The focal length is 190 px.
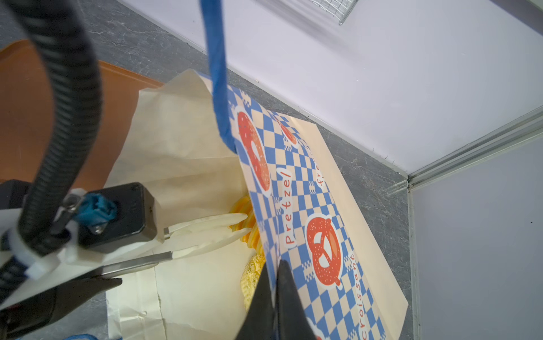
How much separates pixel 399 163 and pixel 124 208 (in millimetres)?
698

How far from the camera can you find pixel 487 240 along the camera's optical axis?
15.53 inches

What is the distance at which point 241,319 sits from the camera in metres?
0.061

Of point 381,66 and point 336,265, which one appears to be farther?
point 381,66

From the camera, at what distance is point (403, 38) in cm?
39.0

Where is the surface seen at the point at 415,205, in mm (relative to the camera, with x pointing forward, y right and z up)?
(575, 424, -120)

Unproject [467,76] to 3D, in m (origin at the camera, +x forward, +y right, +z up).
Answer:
(0.394, 0.400, 0.169)

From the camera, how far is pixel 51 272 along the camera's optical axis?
8.5 centimetres

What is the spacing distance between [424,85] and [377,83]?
0.318 feet

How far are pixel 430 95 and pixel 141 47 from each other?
2.322 ft

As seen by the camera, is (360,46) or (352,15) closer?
(352,15)

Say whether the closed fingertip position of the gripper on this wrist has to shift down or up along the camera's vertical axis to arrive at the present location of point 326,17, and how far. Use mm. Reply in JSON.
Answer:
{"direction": "up", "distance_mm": 347}

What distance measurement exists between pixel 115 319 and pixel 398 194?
63.7 centimetres

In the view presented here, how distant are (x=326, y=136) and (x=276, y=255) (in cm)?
49.8

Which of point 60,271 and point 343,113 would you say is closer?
point 60,271

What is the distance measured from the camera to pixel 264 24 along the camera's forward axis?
18.21 inches

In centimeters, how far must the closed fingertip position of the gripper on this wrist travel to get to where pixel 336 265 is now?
7.3

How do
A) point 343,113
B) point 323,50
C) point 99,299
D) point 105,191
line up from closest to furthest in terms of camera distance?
point 105,191
point 99,299
point 323,50
point 343,113

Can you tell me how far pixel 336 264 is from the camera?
0.472 ft

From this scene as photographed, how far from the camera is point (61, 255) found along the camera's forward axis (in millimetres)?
86

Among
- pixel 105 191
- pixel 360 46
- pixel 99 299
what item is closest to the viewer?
pixel 105 191

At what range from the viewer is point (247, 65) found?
21.64 inches

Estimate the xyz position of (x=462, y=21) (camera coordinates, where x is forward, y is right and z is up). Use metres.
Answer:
(0.342, 0.340, 0.240)

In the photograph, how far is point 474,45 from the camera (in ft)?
1.176

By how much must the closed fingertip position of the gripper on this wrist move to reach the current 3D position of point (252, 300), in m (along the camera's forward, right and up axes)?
(-0.027, -0.007, 0.005)

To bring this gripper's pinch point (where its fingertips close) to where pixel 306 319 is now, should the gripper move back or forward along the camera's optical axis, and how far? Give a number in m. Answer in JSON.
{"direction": "back", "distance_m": 0.034}

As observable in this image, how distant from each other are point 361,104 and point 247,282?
480 millimetres
